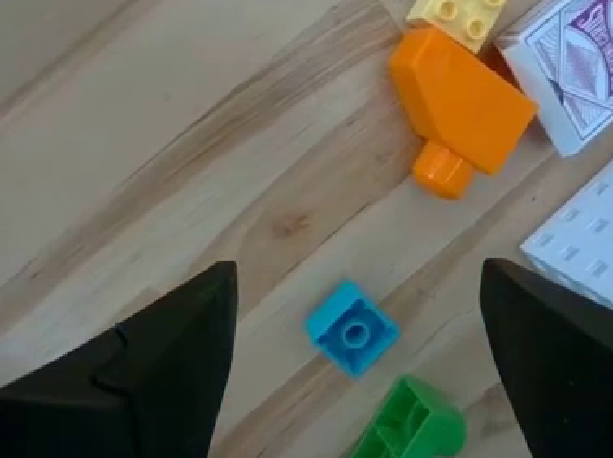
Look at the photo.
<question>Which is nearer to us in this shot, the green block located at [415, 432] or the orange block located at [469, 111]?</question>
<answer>The orange block</answer>
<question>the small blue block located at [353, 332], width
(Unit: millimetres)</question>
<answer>About 38 millimetres</answer>
